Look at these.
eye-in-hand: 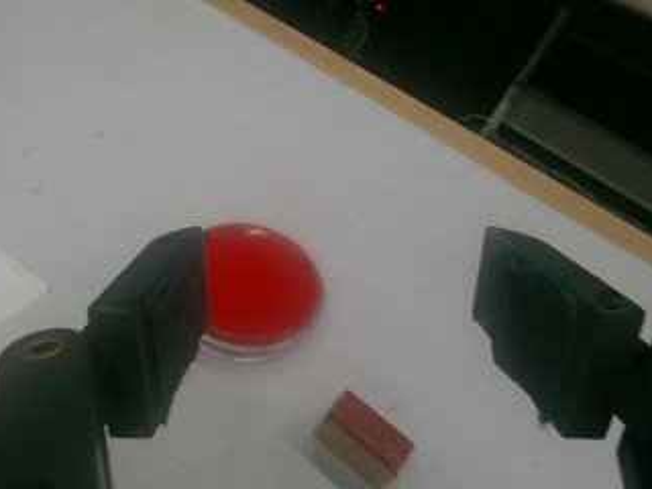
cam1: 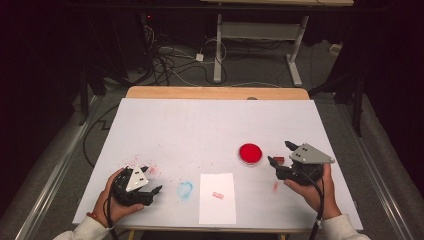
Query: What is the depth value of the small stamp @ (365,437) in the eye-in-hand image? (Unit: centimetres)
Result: 17.4
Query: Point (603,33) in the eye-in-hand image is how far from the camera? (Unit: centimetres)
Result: 132.3
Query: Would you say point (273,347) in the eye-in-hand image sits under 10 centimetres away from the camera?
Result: no
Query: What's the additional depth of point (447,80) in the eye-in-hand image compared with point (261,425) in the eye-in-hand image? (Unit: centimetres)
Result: 151.5
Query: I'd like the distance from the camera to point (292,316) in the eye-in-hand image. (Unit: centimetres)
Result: 21.4
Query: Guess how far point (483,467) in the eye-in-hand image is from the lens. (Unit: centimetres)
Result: 20.7
